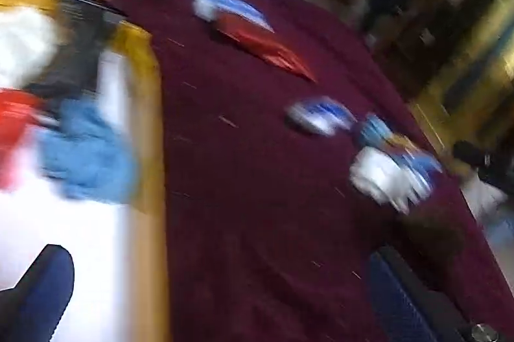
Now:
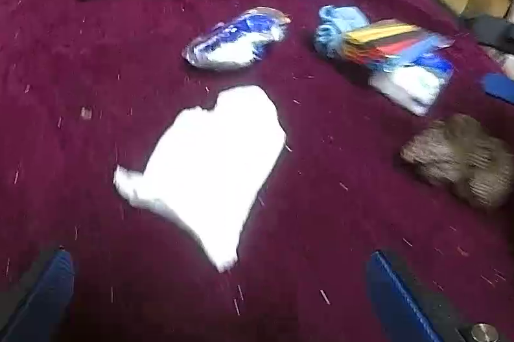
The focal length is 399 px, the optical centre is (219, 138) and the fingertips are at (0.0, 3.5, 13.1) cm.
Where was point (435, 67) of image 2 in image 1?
[426, 180]
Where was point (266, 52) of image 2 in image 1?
[335, 130]
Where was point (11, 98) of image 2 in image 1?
[175, 86]
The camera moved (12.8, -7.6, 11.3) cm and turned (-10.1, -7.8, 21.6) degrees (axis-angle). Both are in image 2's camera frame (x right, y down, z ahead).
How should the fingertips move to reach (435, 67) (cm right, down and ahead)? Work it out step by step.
Same point in image 1: (426, 180)
Lens distortion: too large to triangulate
Estimated depth ≈ 30.1 cm
Right of the camera ≈ 18.5 cm
Down from the camera ≈ -6.1 cm
From the fingertips = (right, down, depth) − fingertips = (18.5, -6.1, 30.1) − (0.0, 3.5, 13.1) = (18.5, -9.6, 17.0) cm
Between the fingers? no
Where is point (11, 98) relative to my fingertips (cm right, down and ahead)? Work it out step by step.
Same point in image 1: (175, 86)
Lens distortion: too large to triangulate
Estimated depth ≈ 25.7 cm
Right of the camera ≈ -14.8 cm
Down from the camera ≈ -2.8 cm
From the fingertips = (right, down, depth) − fingertips = (-14.8, -2.8, 25.7) − (0.0, 3.5, 13.1) = (-14.8, -6.3, 12.6) cm
Between the fingers? no
